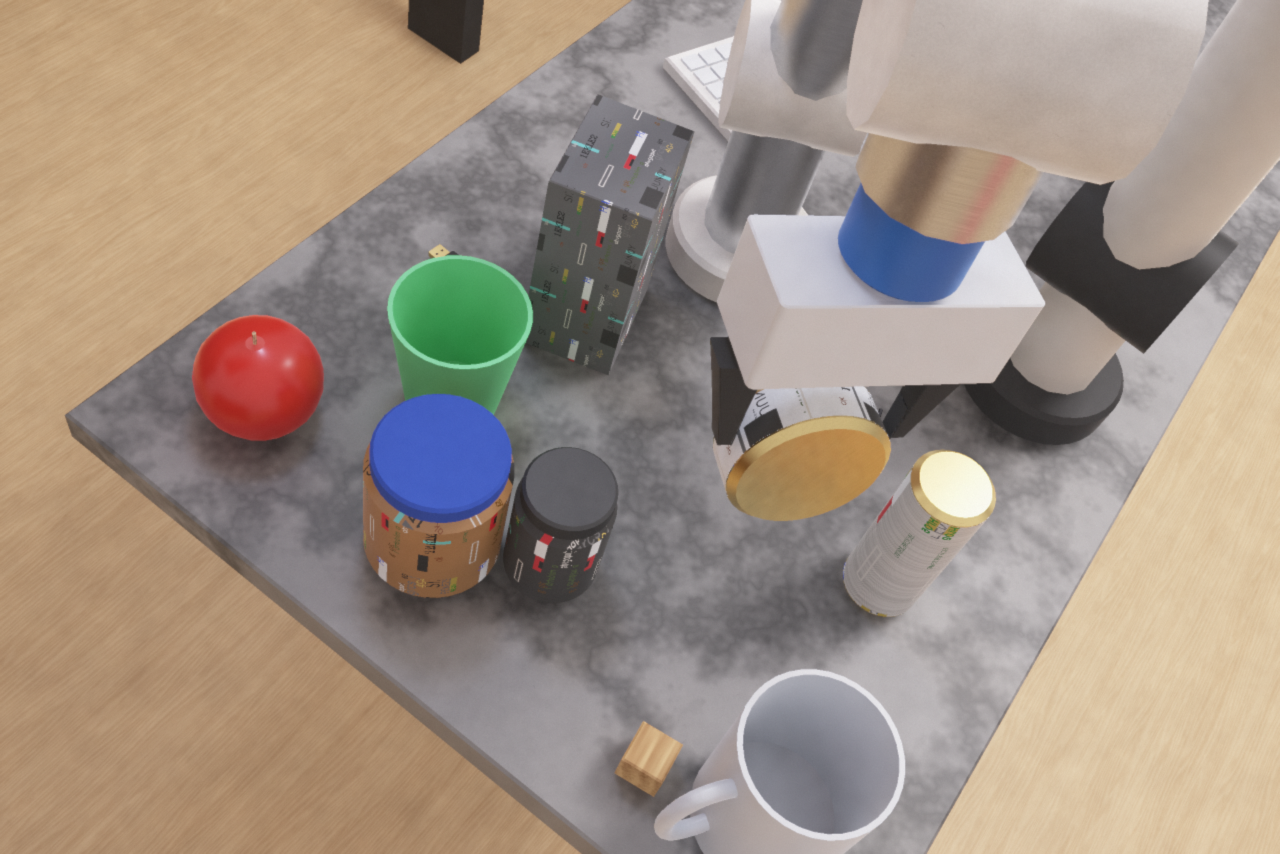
1. What depth would a depth sensor at the camera report for the can at (918, 532)? Report lengths in mm.
Around 734 mm
2. i need the depth for the jar at (436, 494)
Report lengths in mm.
Around 687 mm
3. For this image, determine the depth of point (758, 169). Report lengths in mm.
Around 861 mm
